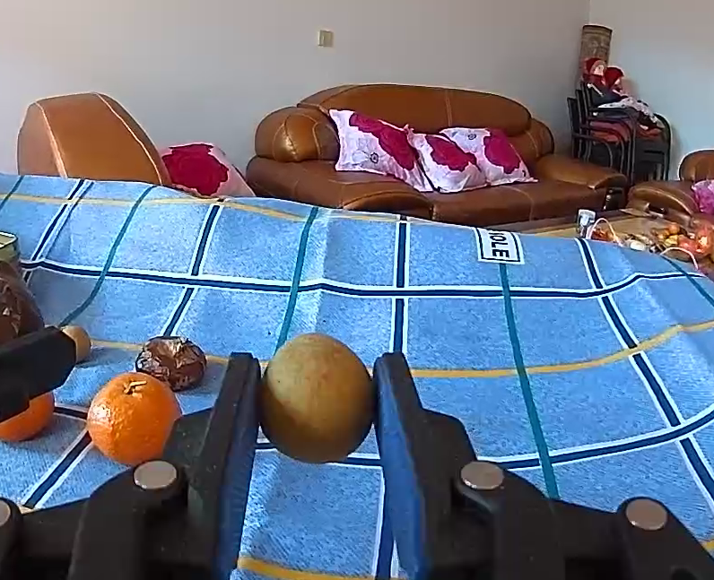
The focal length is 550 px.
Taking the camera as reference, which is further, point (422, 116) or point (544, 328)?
point (422, 116)

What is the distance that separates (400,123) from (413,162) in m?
0.442

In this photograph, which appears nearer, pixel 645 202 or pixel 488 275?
pixel 488 275

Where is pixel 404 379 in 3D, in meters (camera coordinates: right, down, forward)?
(0.009, 0.018, 0.109)

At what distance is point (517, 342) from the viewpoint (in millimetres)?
356

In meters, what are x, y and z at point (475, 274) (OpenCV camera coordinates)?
(0.089, -0.010, 0.405)

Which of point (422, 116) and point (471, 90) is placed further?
point (471, 90)

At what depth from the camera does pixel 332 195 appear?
7.302 feet

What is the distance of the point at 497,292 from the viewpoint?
15.47 inches

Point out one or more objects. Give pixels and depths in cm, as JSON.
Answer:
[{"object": "dark fruit", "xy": [171, 361], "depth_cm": 29.9}, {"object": "yellow-brown round fruit", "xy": [317, 397], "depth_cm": 11.0}]

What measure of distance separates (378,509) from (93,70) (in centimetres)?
259.1

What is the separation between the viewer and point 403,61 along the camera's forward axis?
10.216 ft

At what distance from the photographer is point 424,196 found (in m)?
2.398

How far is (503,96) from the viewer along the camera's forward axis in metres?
3.632

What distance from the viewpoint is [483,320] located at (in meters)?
0.375

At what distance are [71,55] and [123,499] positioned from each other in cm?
267.0

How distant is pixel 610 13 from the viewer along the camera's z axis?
12.259 ft

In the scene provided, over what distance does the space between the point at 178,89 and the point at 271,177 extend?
0.665m
